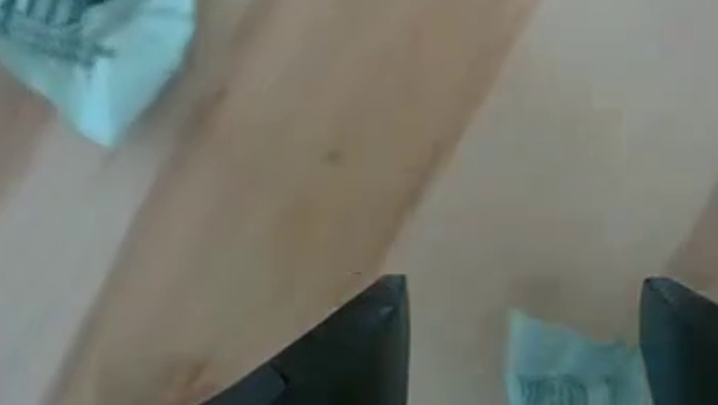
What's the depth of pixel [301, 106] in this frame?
about 123 mm
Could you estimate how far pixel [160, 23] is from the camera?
about 124 mm
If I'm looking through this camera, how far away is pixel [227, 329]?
about 131 mm
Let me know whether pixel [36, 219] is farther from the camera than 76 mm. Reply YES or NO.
YES
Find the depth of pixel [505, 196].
about 119 mm
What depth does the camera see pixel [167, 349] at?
about 133 mm
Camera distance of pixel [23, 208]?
about 134 mm
